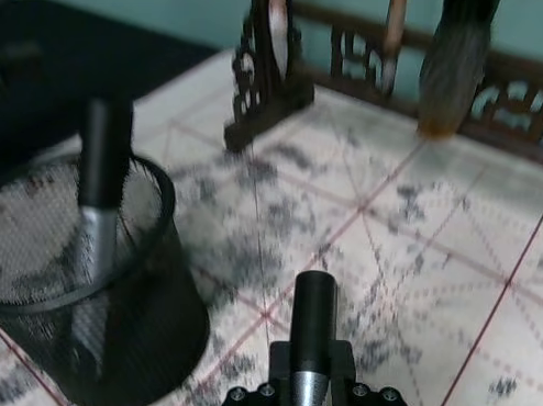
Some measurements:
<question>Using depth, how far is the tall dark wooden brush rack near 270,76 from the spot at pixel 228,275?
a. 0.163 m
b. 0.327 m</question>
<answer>a</answer>
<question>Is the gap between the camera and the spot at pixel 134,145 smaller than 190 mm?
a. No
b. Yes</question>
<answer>a</answer>
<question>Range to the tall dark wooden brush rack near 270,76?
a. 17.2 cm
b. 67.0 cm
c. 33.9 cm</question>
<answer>c</answer>
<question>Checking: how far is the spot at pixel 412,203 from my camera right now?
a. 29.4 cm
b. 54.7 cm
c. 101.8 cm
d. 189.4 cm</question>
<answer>a</answer>
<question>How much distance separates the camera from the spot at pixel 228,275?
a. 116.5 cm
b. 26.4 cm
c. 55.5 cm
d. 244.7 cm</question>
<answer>b</answer>
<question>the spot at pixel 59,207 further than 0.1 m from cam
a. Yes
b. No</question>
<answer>a</answer>
